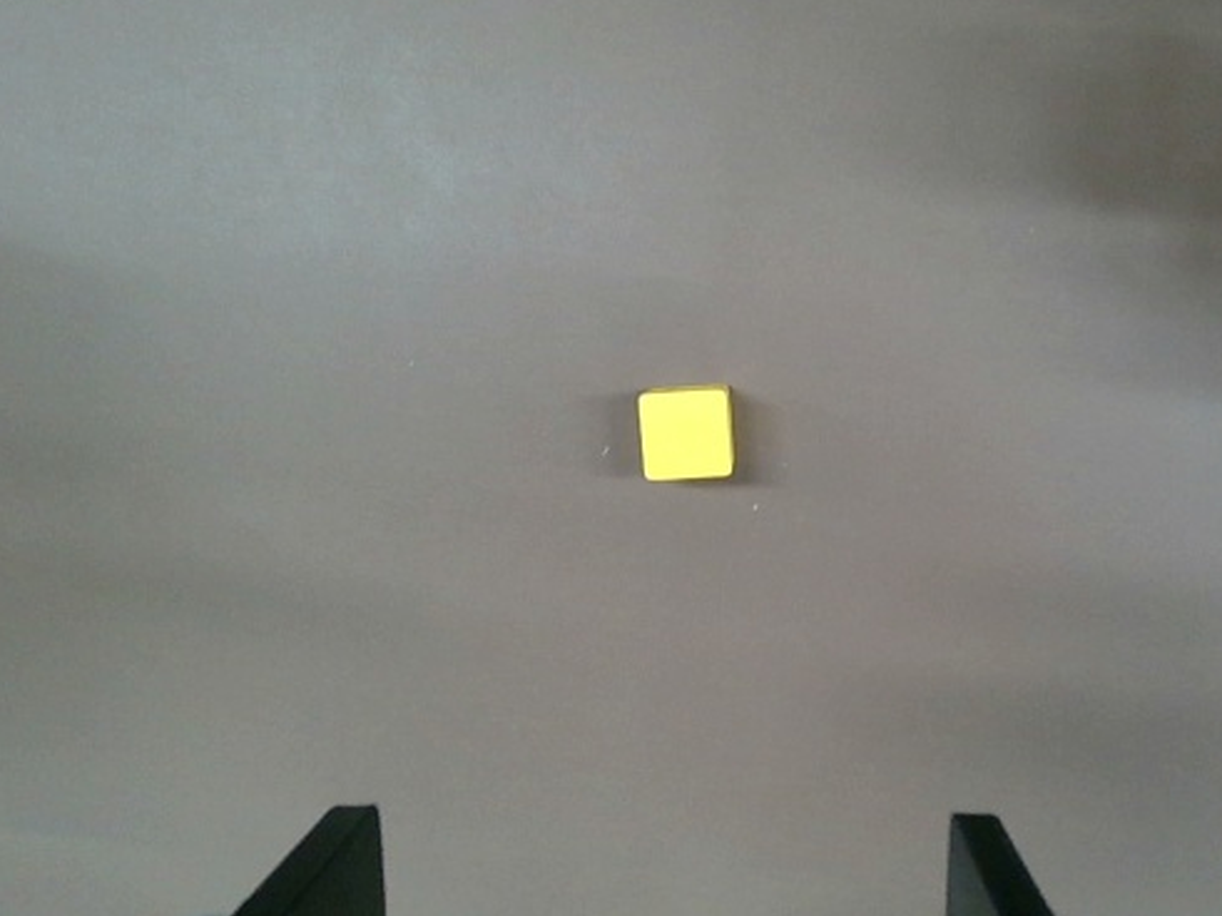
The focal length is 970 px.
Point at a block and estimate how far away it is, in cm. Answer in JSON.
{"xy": [685, 431], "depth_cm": 54.4}
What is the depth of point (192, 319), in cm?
59.3
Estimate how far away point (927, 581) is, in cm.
60.3
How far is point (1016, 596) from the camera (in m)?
0.602
